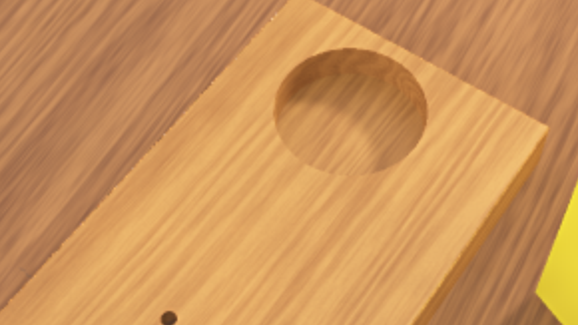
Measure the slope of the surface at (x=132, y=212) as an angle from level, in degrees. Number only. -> 0
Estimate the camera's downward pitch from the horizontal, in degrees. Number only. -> 59
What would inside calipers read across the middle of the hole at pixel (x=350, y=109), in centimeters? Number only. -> 4
